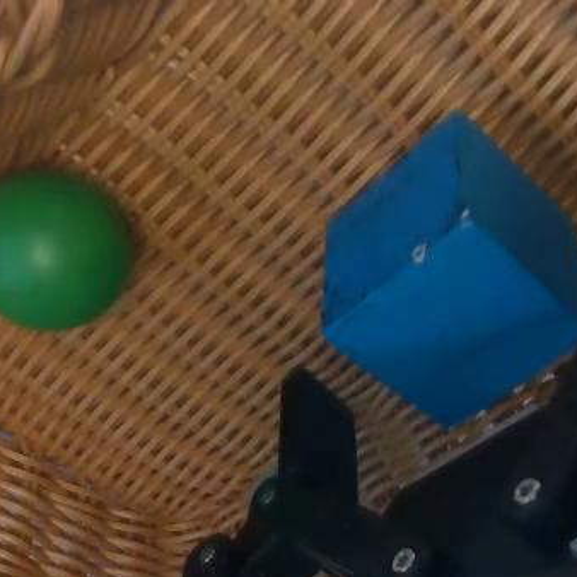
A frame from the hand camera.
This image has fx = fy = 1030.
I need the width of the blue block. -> 6.8 cm.
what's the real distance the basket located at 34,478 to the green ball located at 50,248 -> 12.0 cm.
